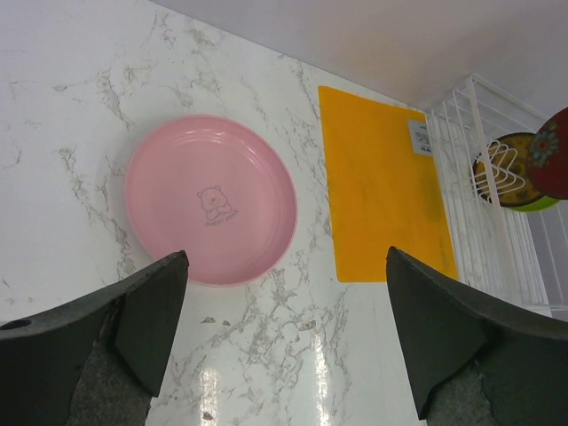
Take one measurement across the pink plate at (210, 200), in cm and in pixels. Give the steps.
Actual size ≈ 19.5 cm
Edges: (135, 153), (288, 246)
Size in pixels = √((288 − 135)² + (246 − 153)²) = 179 px
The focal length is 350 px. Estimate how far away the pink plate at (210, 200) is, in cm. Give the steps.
Distance from the camera = focal length × actual size / size in pixels = 350 × 19.5 / 179 = 38.1 cm
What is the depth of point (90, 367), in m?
0.078
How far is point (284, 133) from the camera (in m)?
0.493
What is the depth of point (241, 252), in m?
0.407
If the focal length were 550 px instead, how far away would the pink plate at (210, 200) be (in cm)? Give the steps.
Distance from the camera = focal length × actual size / size in pixels = 550 × 19.5 / 179 = 59.9 cm
